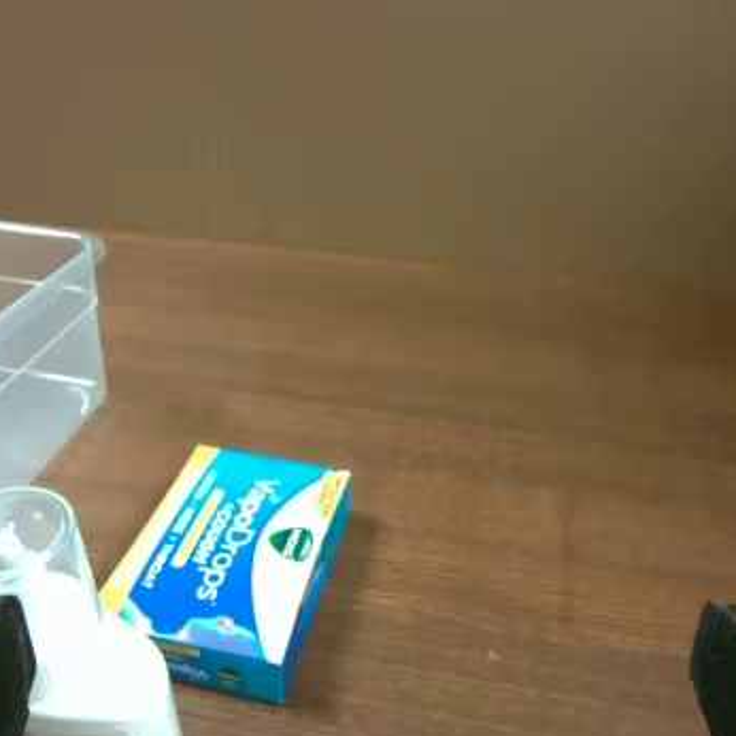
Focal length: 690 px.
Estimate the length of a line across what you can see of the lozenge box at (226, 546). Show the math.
True size: about 10.9 cm
Endpoints: (182, 679), (257, 456)
Size in pixels = sqrt((257 - 182)^2 + (679 - 456)^2) = 235 px
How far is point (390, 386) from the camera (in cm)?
45.6
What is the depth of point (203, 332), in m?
0.500
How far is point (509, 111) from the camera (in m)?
0.550
